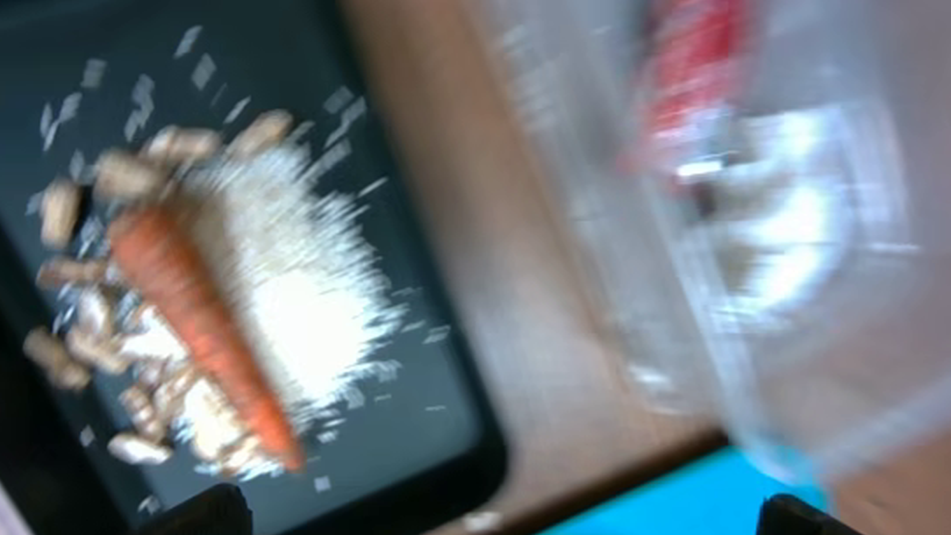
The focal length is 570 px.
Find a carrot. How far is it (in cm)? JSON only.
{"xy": [158, 258], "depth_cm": 21.3}
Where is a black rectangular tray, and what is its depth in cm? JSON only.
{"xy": [411, 462], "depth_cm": 28.8}
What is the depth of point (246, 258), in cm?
24.7
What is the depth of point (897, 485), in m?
0.371
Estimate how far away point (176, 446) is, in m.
0.258
